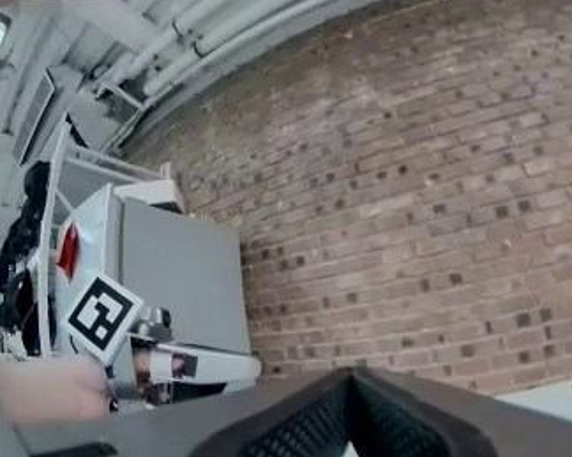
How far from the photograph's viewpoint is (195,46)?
1341 millimetres

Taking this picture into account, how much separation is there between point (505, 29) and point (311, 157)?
1.02m

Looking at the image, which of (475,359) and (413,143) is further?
(413,143)

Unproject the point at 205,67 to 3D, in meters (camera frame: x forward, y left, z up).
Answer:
(1.577, 0.543, 0.997)

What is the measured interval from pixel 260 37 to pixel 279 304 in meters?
1.43

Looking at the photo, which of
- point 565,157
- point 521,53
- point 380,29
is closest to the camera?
point 565,157

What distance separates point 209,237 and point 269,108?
715 millimetres

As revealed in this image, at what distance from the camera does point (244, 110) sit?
55.09 inches

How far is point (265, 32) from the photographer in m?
1.27

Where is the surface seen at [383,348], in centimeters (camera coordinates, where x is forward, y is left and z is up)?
(80.6, -31.6, -41.1)

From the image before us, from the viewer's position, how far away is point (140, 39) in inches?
56.94

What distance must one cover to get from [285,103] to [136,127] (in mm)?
1450

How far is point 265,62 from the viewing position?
4.606 feet

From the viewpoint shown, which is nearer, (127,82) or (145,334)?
(145,334)

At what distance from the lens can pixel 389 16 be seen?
3.379 ft

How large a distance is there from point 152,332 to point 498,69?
1.26m

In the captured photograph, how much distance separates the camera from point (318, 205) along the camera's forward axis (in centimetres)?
103.9

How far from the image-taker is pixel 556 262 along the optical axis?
54.0 cm

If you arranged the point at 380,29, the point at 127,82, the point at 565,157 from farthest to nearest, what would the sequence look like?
the point at 127,82, the point at 380,29, the point at 565,157

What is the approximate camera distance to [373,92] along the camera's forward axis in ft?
3.27

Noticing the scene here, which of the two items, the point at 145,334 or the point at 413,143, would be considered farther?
the point at 413,143

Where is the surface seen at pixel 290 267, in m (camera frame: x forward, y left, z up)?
(1.064, -0.015, -0.154)

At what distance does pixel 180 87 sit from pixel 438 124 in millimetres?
1684
